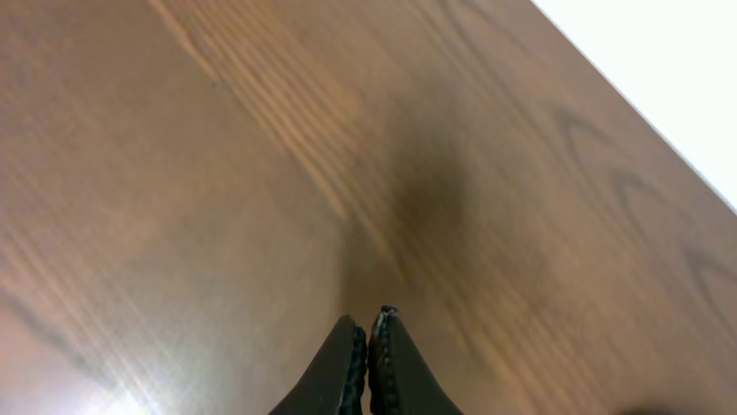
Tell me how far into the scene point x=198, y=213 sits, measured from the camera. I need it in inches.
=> 10.4
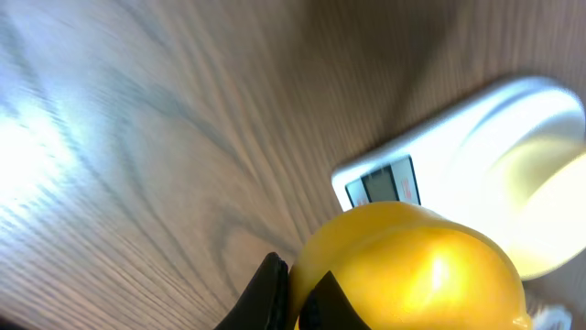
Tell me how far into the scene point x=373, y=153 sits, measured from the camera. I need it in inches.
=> 8.8
